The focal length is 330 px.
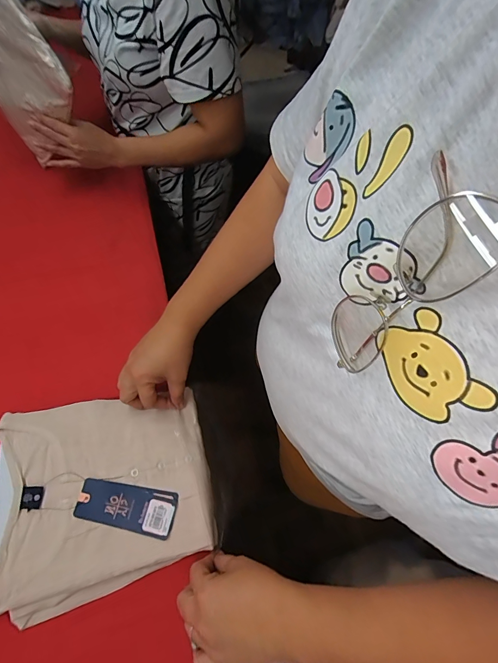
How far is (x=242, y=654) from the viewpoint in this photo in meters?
0.312

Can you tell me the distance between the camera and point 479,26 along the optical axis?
15.0 cm

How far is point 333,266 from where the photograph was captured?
222mm

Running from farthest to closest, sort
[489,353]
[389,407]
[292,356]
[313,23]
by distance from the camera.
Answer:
[313,23] → [292,356] → [389,407] → [489,353]

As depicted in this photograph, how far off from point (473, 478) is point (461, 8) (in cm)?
22.8

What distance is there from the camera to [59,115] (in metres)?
0.575

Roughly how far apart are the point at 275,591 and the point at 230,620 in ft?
0.158

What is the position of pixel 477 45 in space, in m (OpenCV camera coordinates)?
(0.100, -0.126, 0.151)

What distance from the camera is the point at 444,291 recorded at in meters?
0.175

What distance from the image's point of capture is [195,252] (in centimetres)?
107.7

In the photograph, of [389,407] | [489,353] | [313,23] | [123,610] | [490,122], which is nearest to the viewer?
[490,122]

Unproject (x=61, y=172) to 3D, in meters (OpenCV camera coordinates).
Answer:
(-0.382, -0.322, 0.644)

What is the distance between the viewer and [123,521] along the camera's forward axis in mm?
411

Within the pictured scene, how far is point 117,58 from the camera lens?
545 mm

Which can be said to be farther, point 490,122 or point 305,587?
point 305,587

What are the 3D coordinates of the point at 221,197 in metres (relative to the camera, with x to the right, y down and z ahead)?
(-0.078, -0.361, 0.887)

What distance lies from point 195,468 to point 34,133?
0.677 m

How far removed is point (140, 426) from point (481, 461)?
16.01 inches

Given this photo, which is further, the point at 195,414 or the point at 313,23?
the point at 313,23

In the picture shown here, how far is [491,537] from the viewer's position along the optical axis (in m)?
0.187

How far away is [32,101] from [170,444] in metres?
0.650

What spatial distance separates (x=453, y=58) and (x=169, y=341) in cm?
36.9

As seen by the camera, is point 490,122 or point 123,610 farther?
point 123,610
